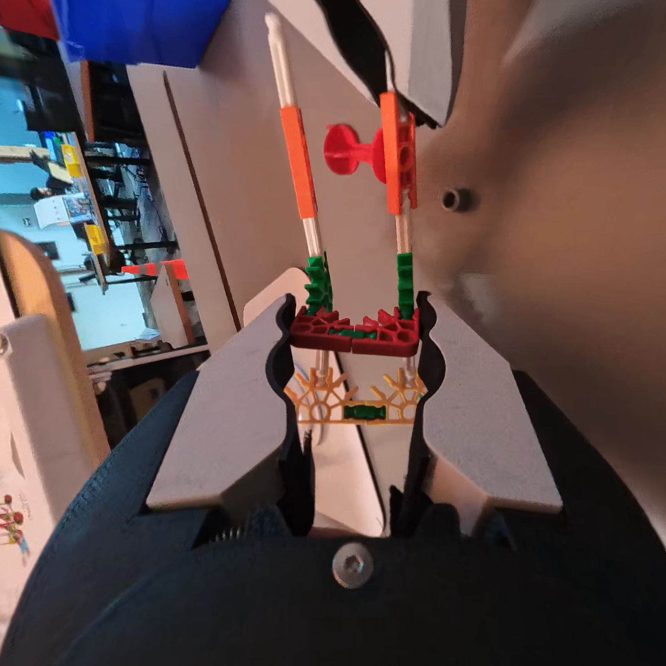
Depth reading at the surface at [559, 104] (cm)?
10.8 centimeters
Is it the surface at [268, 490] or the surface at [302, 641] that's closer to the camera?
the surface at [302, 641]
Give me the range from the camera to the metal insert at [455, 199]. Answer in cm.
14.5 centimeters
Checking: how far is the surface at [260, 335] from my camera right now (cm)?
10.8 centimeters
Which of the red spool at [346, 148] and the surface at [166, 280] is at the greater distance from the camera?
the surface at [166, 280]
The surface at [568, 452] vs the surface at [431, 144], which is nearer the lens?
the surface at [568, 452]
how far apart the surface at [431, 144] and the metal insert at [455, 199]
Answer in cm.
2.9 centimeters
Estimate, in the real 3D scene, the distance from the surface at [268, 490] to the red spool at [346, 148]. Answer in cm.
12.5 centimeters
